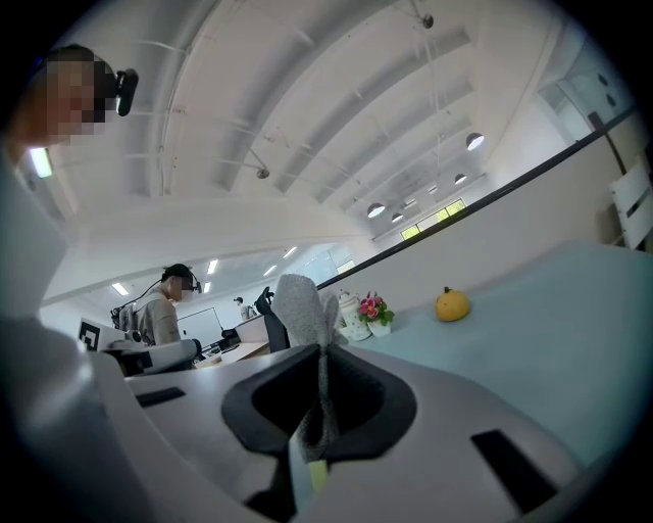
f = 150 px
The estimated depth of the cloth at (x=303, y=305) from the camera is 0.11 meters.
How much farther the point at (x=195, y=191) is than the point at (x=445, y=331) from the camera: 1.81 meters.
The distance from the camera to the point at (x=388, y=148) is 3.19 meters.
The photo places the point at (x=211, y=302) at a depth of 4.09 meters.
The z-distance from the camera to the point at (x=274, y=191) is 3.44 meters.
From the cloth at (x=303, y=305) to the point at (x=372, y=325) it is 0.42 meters.
The point at (x=304, y=201) lies at roughly 4.16 meters from the camera.
The z-distance from the camera to the point at (x=372, y=325) is 0.47 meters.
